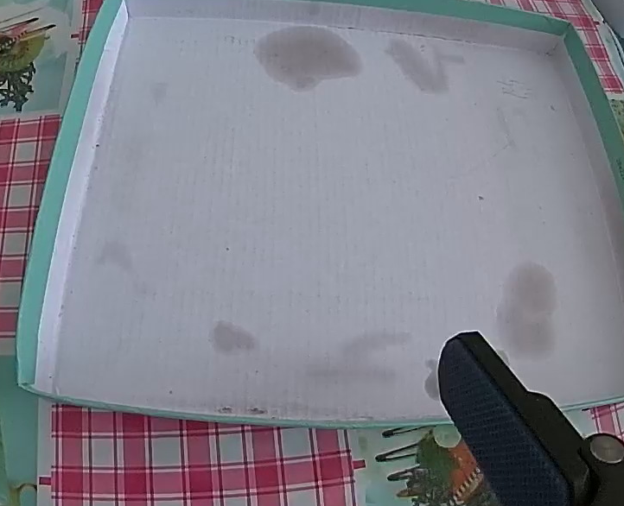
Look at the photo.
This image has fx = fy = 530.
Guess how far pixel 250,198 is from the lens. 25.0 cm or so.
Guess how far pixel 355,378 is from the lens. 22.5 cm or so.
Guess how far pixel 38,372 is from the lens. 19.5 cm or so.
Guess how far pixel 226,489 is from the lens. 19.9 cm or so.
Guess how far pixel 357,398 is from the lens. 22.2 cm or so.
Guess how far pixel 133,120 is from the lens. 25.8 cm or so.
